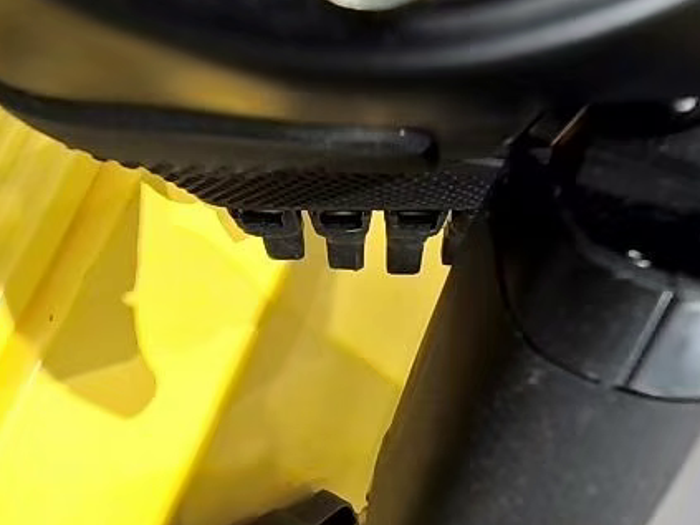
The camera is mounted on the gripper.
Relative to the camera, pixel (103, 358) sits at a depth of 18.6 centimeters.
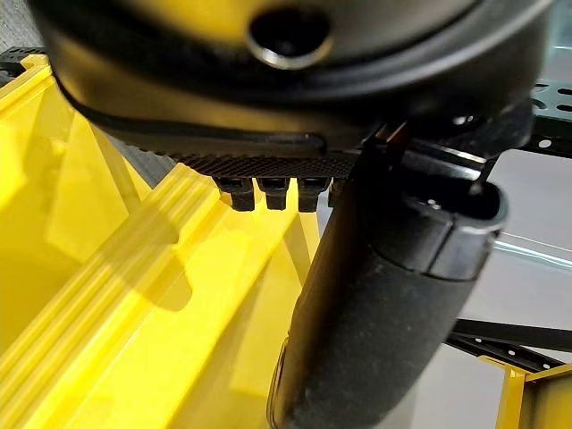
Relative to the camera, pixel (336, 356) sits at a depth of 6.9 centimeters.
